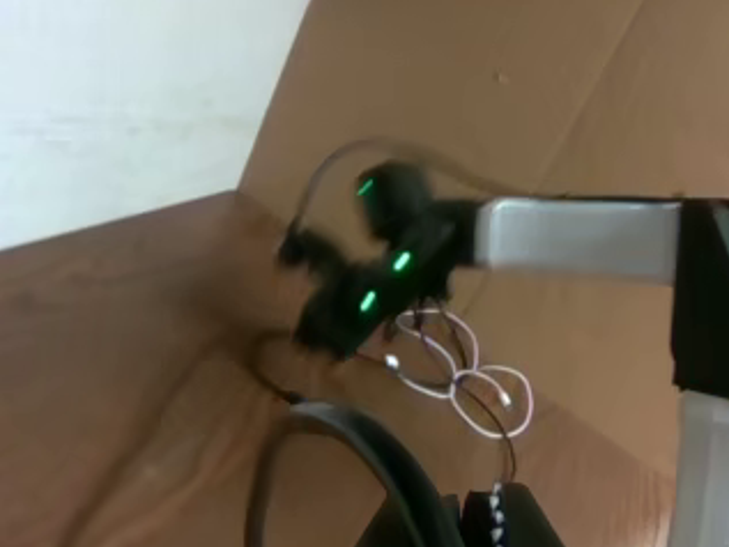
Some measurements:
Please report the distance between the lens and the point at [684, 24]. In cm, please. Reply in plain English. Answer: Looks like 86.4 centimetres.
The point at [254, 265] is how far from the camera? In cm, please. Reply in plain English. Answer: Looks like 105.7 centimetres.
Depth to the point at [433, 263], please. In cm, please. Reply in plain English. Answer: 63.6 centimetres.
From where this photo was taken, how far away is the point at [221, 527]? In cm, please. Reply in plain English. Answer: Around 65.9 centimetres.
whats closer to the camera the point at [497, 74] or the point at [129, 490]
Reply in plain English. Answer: That's the point at [129, 490].
